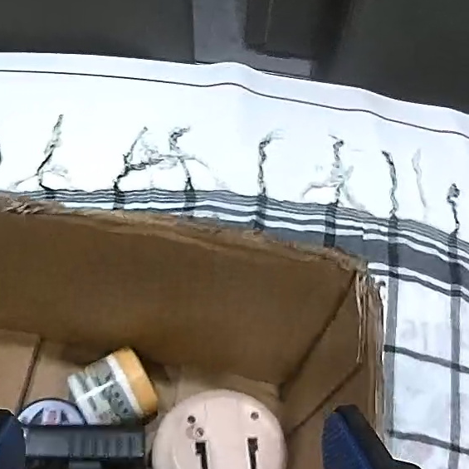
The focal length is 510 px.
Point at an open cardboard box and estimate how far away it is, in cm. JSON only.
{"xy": [80, 290], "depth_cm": 24.3}
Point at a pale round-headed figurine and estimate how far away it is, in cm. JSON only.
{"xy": [221, 461], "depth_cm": 24.1}
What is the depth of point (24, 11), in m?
0.466
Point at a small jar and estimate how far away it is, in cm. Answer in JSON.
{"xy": [115, 386], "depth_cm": 26.3}
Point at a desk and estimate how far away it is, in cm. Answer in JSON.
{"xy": [246, 91], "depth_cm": 44.3}
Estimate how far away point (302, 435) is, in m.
0.242
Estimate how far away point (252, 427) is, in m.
0.252
